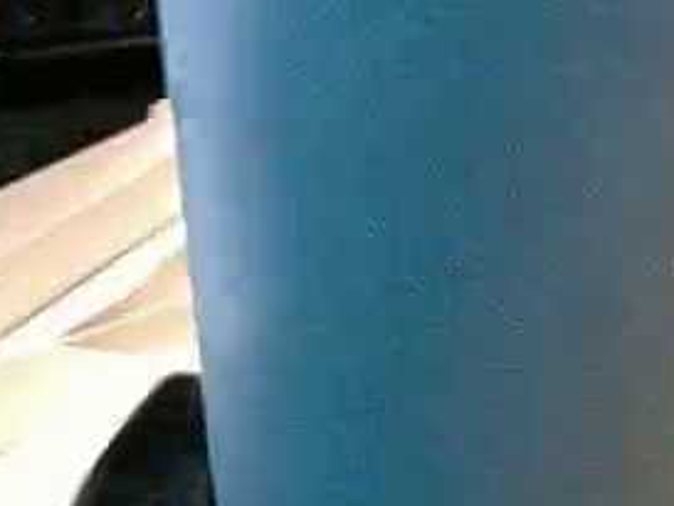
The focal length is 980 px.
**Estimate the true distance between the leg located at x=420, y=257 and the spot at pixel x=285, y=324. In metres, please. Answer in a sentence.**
A string stretched from the leg located at x=420, y=257 to the spot at pixel x=285, y=324 would measure 0.01 metres.

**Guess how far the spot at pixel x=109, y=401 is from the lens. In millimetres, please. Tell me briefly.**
The spot at pixel x=109, y=401 sits 318 millimetres from the camera.

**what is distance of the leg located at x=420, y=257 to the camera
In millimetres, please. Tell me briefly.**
The leg located at x=420, y=257 sits 56 millimetres from the camera.

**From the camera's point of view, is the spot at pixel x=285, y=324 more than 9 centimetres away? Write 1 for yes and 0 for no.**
0

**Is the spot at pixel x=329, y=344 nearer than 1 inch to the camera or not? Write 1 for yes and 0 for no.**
0

